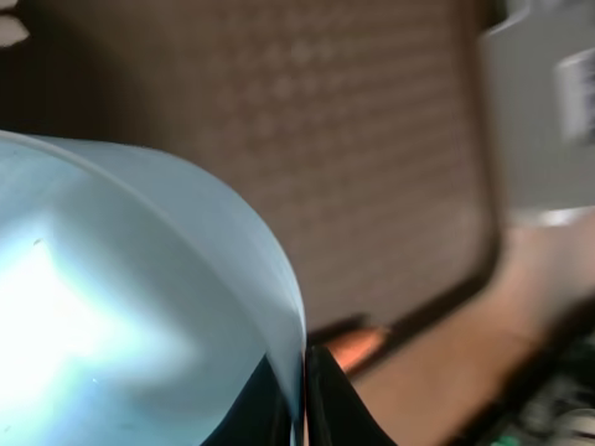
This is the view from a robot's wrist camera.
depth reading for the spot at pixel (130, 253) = 12 cm
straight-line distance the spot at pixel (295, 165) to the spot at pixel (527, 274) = 26 cm
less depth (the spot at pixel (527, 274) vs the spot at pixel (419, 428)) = The spot at pixel (419, 428)
